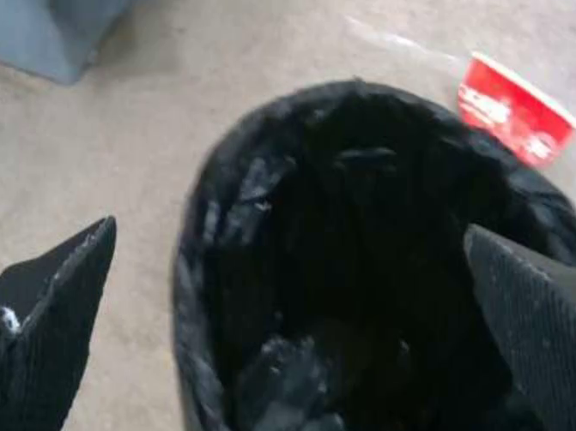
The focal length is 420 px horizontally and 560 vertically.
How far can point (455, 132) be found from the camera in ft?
0.965

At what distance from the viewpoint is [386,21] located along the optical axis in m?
0.819

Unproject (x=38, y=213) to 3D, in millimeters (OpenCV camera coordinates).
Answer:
(-313, -2, 495)

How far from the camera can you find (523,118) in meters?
0.658

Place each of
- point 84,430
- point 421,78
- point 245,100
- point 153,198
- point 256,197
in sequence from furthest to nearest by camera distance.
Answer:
point 421,78
point 245,100
point 153,198
point 84,430
point 256,197

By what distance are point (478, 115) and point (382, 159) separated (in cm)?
44.8

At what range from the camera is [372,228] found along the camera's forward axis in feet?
1.110

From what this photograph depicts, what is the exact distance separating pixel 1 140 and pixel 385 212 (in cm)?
51.4

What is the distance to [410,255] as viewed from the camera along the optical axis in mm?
338

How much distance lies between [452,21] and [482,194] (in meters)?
0.649

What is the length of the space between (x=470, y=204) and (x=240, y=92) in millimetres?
435

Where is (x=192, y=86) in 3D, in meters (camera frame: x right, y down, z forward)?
(-0.149, -0.150, 0.651)

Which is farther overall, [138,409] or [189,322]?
[138,409]

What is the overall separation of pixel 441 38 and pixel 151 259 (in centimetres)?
62.4

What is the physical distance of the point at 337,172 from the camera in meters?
0.313

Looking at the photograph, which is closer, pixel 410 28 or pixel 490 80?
pixel 490 80

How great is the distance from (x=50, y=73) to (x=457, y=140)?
0.561 metres

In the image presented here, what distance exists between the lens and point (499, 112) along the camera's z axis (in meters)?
0.673

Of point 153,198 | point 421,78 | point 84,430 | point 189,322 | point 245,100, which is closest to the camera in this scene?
point 189,322

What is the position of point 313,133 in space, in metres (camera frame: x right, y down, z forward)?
(0.017, -0.041, 0.289)

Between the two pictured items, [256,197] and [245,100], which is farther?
[245,100]

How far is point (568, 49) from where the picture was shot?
87.1cm

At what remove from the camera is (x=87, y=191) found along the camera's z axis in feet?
1.722
